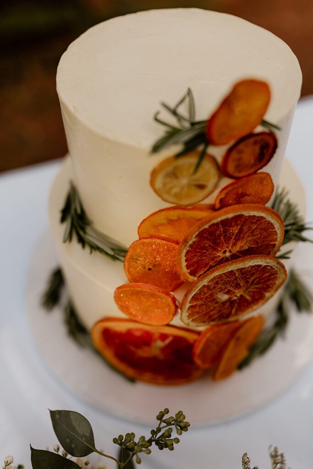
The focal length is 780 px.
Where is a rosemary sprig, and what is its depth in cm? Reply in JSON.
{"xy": [86, 229], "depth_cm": 55.3}
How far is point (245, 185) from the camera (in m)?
0.47
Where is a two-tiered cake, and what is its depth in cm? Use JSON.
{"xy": [184, 186], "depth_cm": 46.3}
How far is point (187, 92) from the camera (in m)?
0.46
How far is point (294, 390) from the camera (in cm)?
60.9
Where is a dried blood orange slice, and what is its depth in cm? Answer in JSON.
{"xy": [147, 351], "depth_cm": 57.2}
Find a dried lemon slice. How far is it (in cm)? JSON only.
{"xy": [184, 178], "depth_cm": 45.8}
